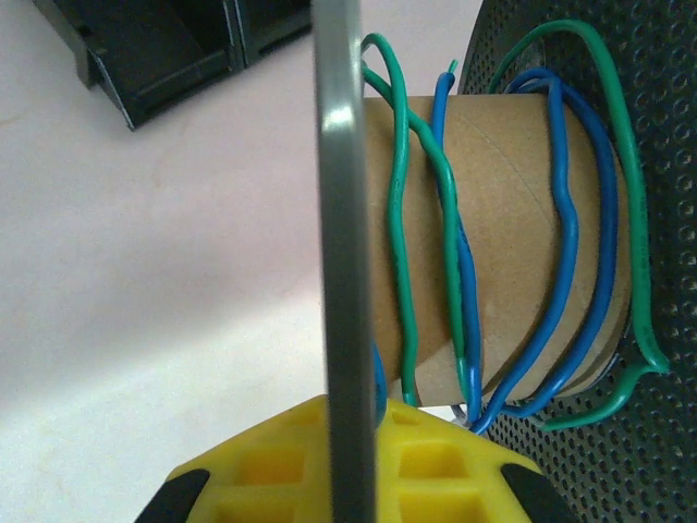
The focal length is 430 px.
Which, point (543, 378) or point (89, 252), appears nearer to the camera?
point (543, 378)

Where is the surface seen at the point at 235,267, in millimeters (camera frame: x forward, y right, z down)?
(402, -106, 6)

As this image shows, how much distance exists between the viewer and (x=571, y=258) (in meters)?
0.096

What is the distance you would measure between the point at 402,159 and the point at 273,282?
1.117ft

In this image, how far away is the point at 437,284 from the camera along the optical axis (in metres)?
0.100

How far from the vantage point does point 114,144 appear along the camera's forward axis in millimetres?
361

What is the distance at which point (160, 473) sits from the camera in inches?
13.89

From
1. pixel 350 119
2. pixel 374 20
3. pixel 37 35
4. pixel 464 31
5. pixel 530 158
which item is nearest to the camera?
pixel 350 119

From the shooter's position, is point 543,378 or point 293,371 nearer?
point 543,378

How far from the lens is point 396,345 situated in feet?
0.332

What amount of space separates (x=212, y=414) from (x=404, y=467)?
13.70 inches

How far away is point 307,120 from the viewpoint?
457mm

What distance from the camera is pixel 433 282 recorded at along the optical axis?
0.100 meters

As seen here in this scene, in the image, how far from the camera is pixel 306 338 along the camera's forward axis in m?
0.431

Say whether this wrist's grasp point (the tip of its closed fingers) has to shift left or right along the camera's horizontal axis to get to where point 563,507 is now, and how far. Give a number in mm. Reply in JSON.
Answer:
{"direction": "right", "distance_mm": 26}

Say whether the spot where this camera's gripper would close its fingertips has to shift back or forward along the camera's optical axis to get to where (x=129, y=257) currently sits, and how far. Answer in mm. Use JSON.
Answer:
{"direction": "forward", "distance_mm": 264}

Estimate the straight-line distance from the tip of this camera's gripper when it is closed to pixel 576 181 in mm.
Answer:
75

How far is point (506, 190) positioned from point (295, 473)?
0.245ft

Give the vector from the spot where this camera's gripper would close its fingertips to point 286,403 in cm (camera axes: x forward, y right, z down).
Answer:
(32.0, -6.2, 10.3)

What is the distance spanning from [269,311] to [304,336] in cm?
4.5

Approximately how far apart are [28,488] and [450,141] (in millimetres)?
384

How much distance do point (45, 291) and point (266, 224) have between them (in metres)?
0.189

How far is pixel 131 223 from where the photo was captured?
361 mm

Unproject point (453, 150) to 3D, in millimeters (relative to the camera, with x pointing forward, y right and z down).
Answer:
(101, 25, -26)

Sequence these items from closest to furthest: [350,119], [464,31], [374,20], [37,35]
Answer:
[350,119] → [37,35] → [374,20] → [464,31]

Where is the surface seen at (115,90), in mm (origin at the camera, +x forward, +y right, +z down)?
(314, -173, -126)

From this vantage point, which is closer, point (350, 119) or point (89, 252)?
point (350, 119)
